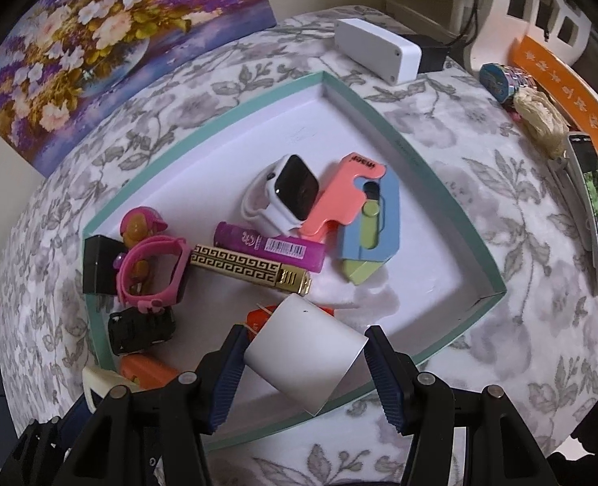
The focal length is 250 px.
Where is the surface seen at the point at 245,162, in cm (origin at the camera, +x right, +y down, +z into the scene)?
(-4.5, -6.8, 20.0)

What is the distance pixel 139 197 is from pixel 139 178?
0.92 inches

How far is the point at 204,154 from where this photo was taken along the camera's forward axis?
8.31 inches

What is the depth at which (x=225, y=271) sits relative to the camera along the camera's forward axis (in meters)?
0.151

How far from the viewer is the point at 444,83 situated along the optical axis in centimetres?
20.4

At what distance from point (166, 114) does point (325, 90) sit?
8.00 inches

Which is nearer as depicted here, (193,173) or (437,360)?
(437,360)

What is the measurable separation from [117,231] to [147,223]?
0.085 m

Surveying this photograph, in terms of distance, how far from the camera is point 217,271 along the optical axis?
0.154 metres

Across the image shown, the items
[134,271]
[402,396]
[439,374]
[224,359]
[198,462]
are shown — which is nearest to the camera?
[198,462]

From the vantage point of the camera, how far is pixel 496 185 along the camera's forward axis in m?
0.158

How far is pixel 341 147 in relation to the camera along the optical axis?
0.189 meters

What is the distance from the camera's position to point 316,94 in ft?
0.683

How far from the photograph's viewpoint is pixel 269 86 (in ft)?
0.773

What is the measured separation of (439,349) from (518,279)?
9.9 centimetres

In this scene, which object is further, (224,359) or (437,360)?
(437,360)

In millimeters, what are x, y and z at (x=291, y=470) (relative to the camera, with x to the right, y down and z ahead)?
(-6, 157, 120)

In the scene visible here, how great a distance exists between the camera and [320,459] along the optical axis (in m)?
0.120

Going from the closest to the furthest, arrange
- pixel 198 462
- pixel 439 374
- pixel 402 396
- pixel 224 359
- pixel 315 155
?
pixel 198 462, pixel 402 396, pixel 224 359, pixel 439 374, pixel 315 155

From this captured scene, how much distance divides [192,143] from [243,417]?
22.3 centimetres

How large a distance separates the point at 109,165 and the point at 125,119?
0.317 feet

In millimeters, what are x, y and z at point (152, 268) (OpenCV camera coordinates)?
(-125, 20, 186)

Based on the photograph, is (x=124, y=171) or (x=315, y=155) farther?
(x=124, y=171)
